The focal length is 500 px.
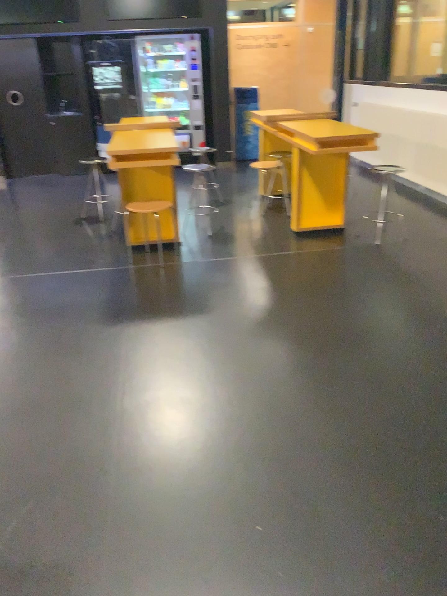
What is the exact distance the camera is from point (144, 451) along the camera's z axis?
6.57 ft

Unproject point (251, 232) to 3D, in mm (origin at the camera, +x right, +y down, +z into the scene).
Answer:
(267, -541, 4562)

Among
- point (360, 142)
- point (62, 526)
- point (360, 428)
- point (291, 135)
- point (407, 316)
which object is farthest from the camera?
point (291, 135)

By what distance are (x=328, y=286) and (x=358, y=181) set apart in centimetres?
183

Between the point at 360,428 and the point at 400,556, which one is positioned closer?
the point at 400,556

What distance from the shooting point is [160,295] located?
11.1 ft

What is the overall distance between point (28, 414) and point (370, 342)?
1.77 metres

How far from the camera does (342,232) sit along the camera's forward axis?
14.5 ft

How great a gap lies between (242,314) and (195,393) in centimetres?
83

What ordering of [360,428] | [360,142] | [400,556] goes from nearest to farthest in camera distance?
[400,556]
[360,428]
[360,142]

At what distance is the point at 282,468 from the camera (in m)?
1.89

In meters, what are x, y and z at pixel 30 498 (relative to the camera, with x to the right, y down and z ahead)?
(-0.70, 0.76, 1.81)

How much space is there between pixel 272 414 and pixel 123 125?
2957 mm

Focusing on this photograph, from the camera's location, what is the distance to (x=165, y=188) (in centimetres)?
402

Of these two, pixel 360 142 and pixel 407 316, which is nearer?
pixel 407 316

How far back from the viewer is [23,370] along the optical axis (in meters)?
2.60

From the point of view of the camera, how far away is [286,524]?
167cm

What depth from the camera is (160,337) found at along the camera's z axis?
287 centimetres

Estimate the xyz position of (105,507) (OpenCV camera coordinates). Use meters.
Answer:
(-0.42, 0.77, 1.75)

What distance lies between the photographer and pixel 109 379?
2494mm

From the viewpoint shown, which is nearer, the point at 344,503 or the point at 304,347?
the point at 344,503

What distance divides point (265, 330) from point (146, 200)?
185cm

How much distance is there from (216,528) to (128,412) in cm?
76
